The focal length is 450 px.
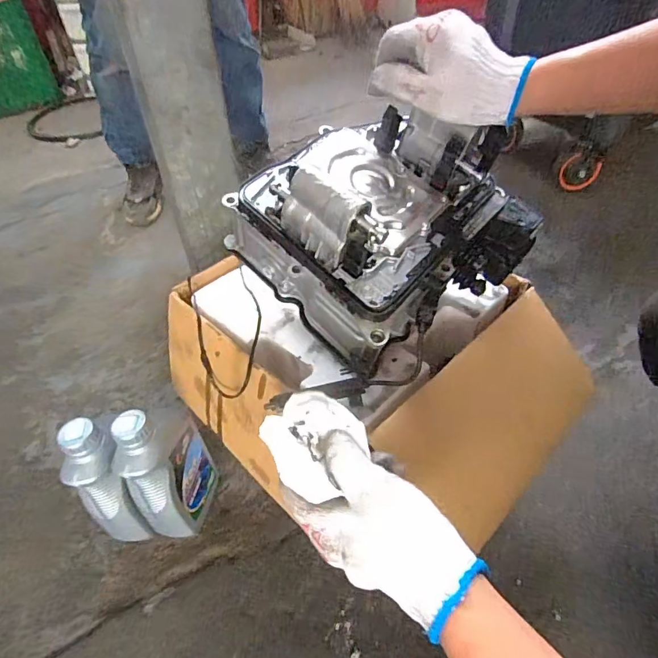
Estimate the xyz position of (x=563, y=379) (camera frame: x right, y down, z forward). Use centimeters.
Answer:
(27.3, 5.9, 52.4)

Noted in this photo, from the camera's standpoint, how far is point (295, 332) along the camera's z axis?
489 mm

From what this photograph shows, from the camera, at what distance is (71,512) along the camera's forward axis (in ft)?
2.209

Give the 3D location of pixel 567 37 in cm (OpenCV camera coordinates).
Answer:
(62.0, -75.9, 116.9)

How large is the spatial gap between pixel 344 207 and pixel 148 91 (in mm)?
372

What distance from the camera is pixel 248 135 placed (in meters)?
1.229

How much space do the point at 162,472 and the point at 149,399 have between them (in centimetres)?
31.1

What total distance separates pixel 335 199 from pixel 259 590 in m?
0.510

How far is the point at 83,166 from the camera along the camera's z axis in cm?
148.2

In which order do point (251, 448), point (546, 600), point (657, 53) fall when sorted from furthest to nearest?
1. point (546, 600)
2. point (251, 448)
3. point (657, 53)

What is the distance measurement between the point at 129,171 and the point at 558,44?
1.191 meters

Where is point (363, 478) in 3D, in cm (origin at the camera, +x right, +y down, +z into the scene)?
(2.1, 9.3, 27.8)

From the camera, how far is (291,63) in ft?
6.973

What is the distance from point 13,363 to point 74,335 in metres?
0.119

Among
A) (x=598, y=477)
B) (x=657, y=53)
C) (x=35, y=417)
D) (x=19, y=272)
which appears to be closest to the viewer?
(x=657, y=53)

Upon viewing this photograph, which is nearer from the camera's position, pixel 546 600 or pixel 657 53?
pixel 657 53

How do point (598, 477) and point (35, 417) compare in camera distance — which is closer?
point (598, 477)

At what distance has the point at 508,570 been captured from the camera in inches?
23.68

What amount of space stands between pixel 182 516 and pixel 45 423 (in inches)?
14.90

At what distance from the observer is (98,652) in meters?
0.543

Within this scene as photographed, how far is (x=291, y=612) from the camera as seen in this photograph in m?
0.570

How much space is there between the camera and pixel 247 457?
50.2 cm

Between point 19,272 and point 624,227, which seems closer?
point 19,272
